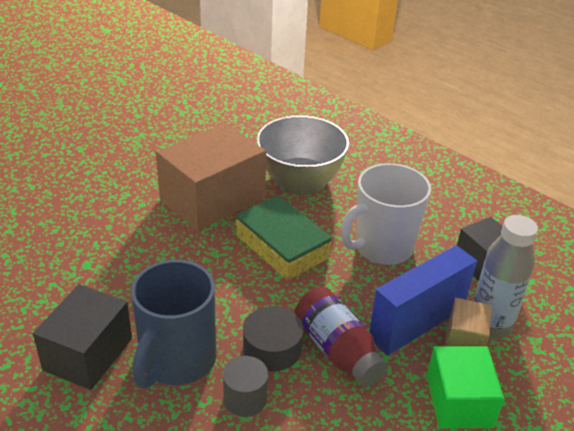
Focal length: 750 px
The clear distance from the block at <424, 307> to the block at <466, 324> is 1.0 cm.
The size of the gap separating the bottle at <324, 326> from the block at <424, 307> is 1.3 cm.
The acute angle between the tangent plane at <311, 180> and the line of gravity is 19 deg.
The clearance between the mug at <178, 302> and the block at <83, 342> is 1.4 cm.
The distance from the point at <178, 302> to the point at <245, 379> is 11.2 cm.
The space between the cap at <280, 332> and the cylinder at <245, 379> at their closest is 1.6 cm.
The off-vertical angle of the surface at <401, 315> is 0 deg.
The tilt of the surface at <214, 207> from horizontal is 90 deg.
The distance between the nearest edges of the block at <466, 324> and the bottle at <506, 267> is 0.4 cm.
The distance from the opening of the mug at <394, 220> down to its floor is 8.3 cm.
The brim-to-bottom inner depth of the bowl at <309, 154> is 5.1 cm.
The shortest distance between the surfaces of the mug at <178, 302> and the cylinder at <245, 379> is 2.6 cm.
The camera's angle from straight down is 51 deg.
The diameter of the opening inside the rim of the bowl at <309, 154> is 10.8 cm.
